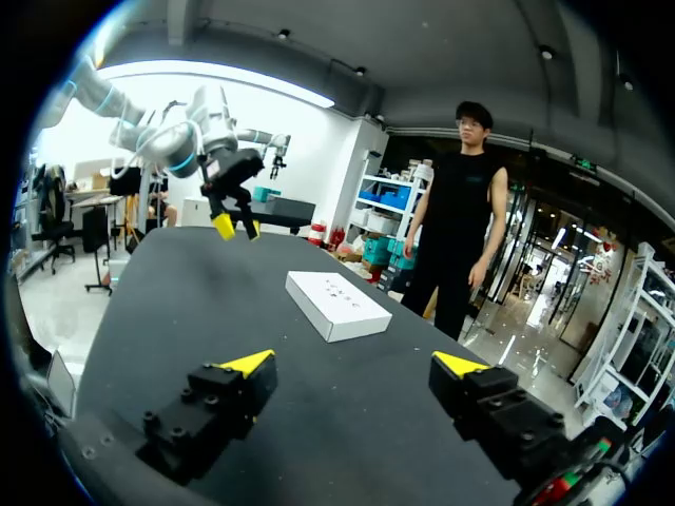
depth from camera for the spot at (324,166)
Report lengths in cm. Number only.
345.2
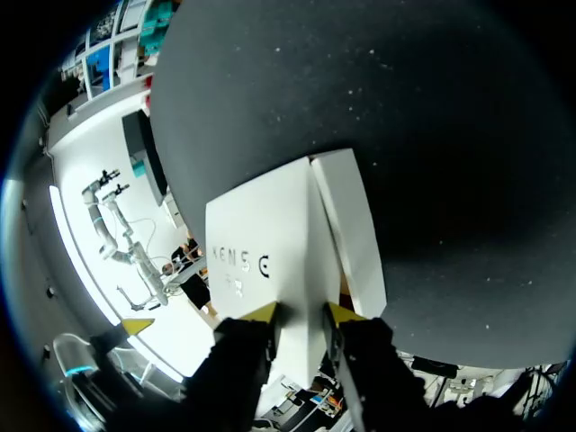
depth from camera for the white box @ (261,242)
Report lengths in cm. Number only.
13.2
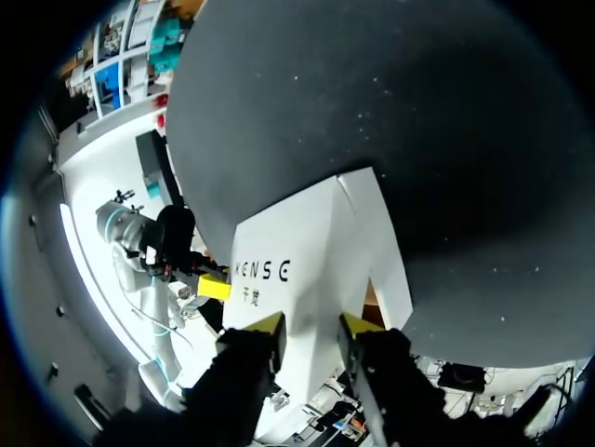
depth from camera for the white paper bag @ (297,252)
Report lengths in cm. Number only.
14.3
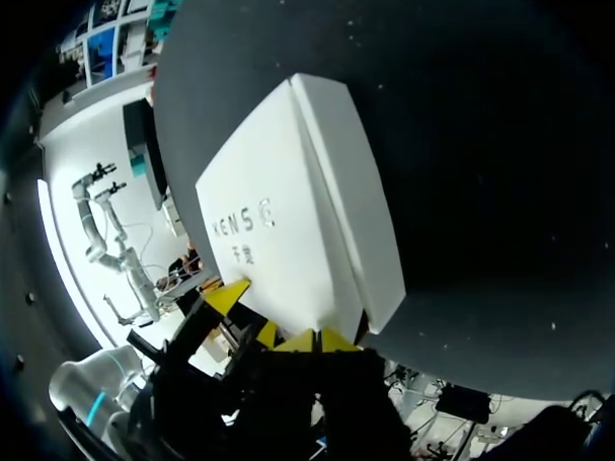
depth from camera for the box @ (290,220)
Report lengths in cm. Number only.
10.1
